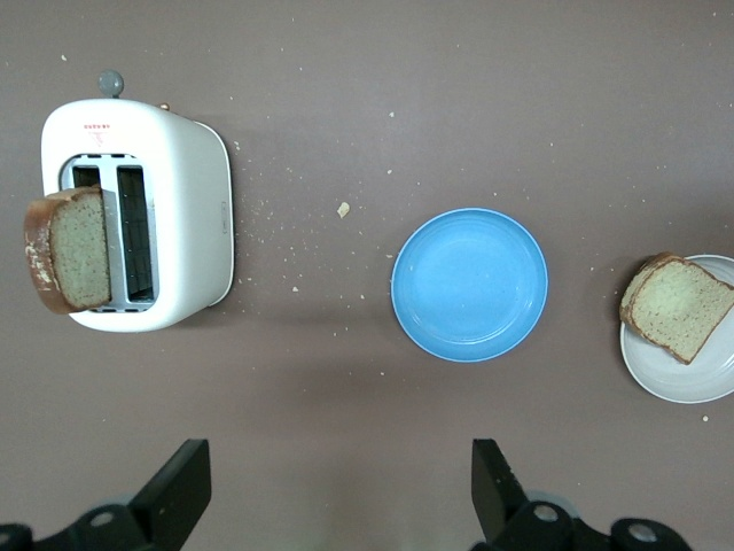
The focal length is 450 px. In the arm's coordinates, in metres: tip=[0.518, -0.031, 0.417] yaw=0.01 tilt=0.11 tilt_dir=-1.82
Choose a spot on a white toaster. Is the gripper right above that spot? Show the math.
White toaster: at (184, 218)
Going straight down, the gripper lands at: (371, 265)
Gap right in the image ≈ -0.175 m
Gap up in the image ≈ 0.072 m
Image right, in the arm's axes = (cos(yaw), sin(yaw)) = (cos(0.01), sin(0.01)) = (1.000, 0.010)
Image up, in the arm's axes = (-sin(yaw), cos(yaw)) = (-0.010, 1.000)
Move = gap right × image right + gap up × image up = -0.175 × (1.000, 0.010) + 0.072 × (-0.010, 1.000) = (-0.176, 0.070) m
Target = tip + move = (0.518, -0.031) + (-0.176, 0.070) = (0.342, 0.039) m
Distance to move = √((-0.176)² + 0.070²) = 0.189 m
Lined up (within 0.02 m)? 0.189 ≥ 0.02, so no
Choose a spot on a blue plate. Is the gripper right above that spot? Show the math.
Blue plate: at (470, 286)
Going straight down, the gripper lands at: (371, 265)
Gap right in the image ≈ 0.129 m
Gap up in the image ≈ -0.029 m
Image right, in the arm's axes = (cos(yaw), sin(yaw)) = (cos(0.01), sin(0.01)) = (1.000, 0.010)
Image up, in the arm's axes = (-sin(yaw), cos(yaw)) = (-0.010, 1.000)
Move = gap right × image right + gap up × image up = 0.129 × (1.000, 0.010) + (-0.029) × (-0.010, 1.000) = (0.129, -0.028) m
Target = tip + move = (0.518, -0.031) + (0.129, -0.028) = (0.647, -0.059) m
Distance to move = √(0.129² + (-0.028)²) = 0.132 m
Lined up (within 0.02 m)? 0.132 ≥ 0.02, so no
